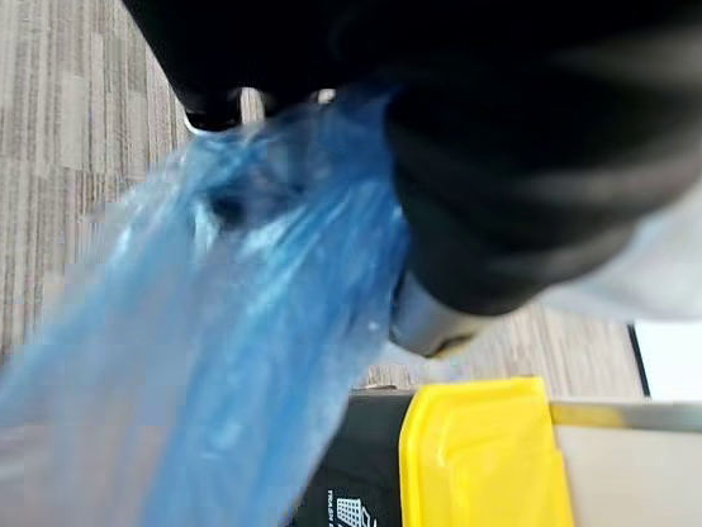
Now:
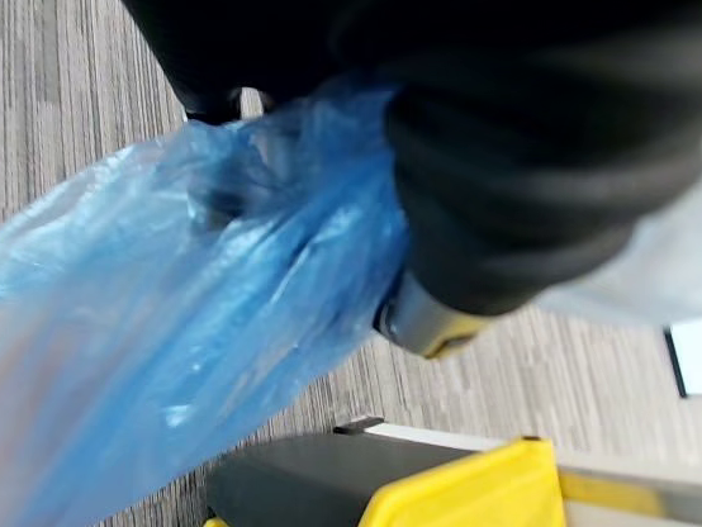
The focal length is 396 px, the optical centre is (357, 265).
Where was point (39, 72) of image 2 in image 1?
[129, 66]
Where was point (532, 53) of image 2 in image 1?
on the gripper
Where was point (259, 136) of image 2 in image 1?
moved
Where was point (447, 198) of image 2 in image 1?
on the gripper
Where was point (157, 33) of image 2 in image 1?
on the gripper
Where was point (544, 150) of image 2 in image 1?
on the gripper
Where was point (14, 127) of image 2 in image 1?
[108, 108]
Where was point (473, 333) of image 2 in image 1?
on the gripper
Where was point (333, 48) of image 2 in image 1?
on the gripper
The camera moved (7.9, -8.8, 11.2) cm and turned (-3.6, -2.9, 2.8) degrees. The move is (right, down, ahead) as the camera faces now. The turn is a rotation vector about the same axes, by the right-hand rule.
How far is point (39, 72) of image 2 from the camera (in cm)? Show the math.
Same point in image 1: (129, 66)
Lens distortion: small
Without the rotation = (129, 66) rotated by (3.6, 2.9, -2.8) degrees = (138, 51)
Parallax in x = 138 - 39 = 99 px
Pixels from centre = 138 - 357 = -219 px
Depth = (focal length · move right - pixels from centre · move ahead) / parallax = (396 · 7.9 - (-219) · 11.2) / 99 = (3128.4 - (-2452.8)) / 99 = 5581.2 / 99 = 56.4 cm
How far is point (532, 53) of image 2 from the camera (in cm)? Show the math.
Same point in image 1: it moves with the camera, so can't triangulate
Estimated depth ≈ 4.6 cm
